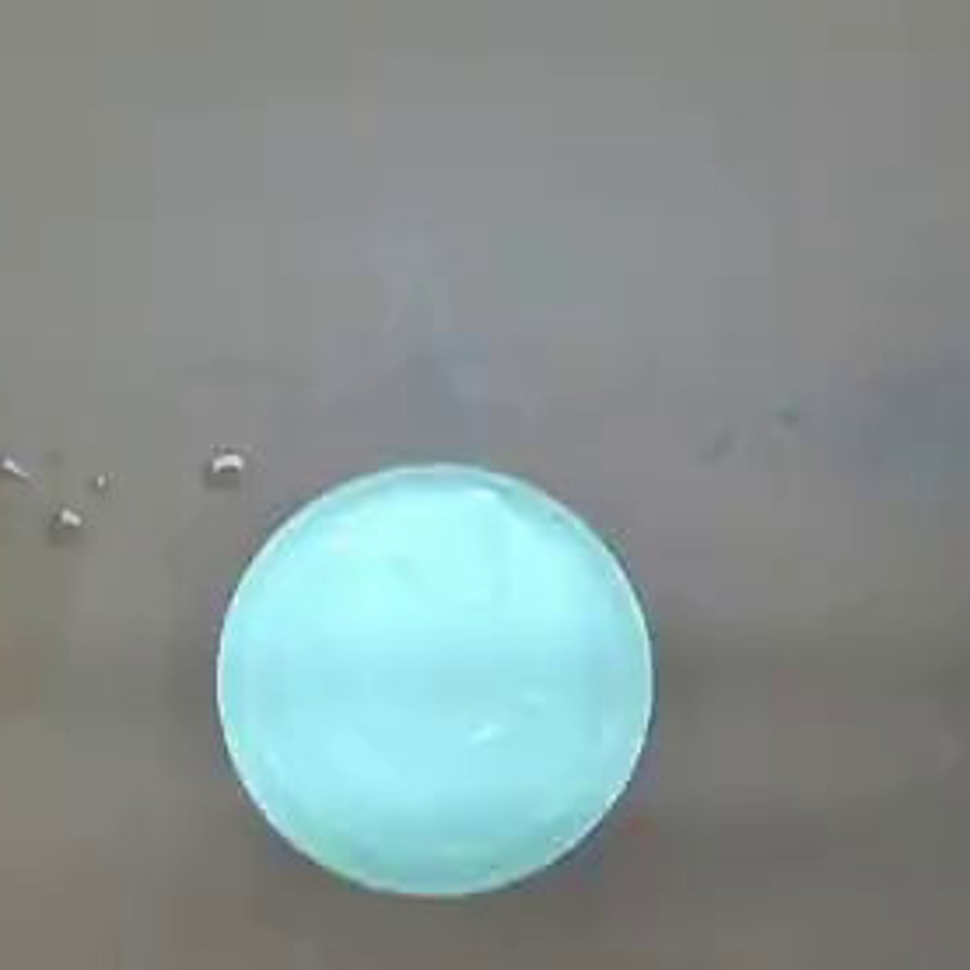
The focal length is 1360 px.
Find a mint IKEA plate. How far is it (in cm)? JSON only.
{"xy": [439, 642], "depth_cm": 58.7}
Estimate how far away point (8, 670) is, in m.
0.591
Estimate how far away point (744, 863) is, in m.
0.606
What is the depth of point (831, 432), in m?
0.572
